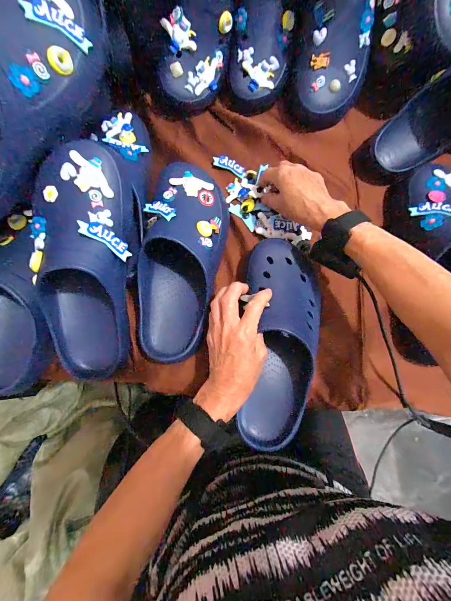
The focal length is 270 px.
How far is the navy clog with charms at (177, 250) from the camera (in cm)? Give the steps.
Opposite edges: (193, 165), (167, 363)
True size: about 29.4 cm
Size in the image = sqrt((193 - 167)^2 + (363 - 165)^2) = 200 px
Distance = focal length * true size / size in the image = 270 * 29.4 / 200 = 39.7 cm
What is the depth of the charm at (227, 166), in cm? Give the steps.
Opposite edges: (212, 158), (245, 173)
True size: about 6.4 cm
Size in the image = sqrt((245 - 212)^2 + (173 - 158)^2) = 36 px
Distance = focal length * true size / size in the image = 270 * 6.4 / 36 = 48.0 cm
